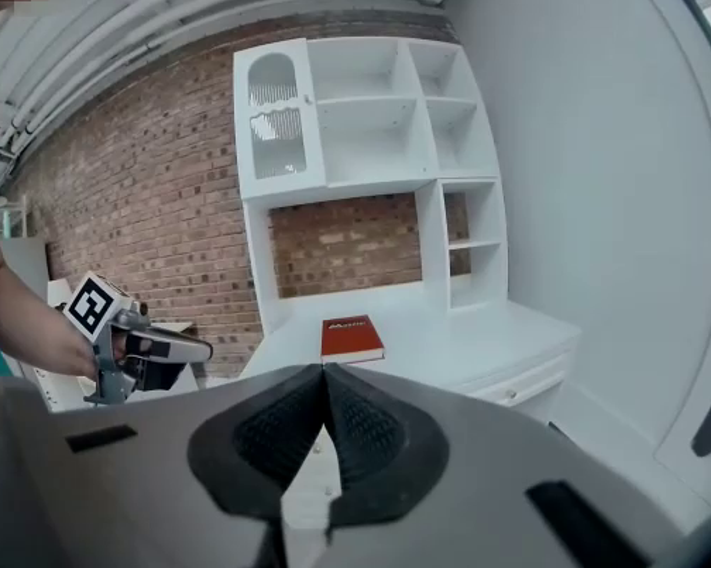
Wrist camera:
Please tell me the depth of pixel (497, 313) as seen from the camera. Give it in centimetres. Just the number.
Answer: 75.6
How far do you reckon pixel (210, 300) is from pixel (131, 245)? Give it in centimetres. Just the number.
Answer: 64.6
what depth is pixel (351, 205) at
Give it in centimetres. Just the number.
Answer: 98.6
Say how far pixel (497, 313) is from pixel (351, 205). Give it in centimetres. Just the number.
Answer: 77.5
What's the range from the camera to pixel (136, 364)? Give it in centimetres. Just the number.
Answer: 17.7
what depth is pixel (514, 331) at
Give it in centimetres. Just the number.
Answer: 61.4
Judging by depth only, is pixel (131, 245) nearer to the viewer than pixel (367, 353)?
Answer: nope
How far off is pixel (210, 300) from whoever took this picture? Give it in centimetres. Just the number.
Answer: 99.2
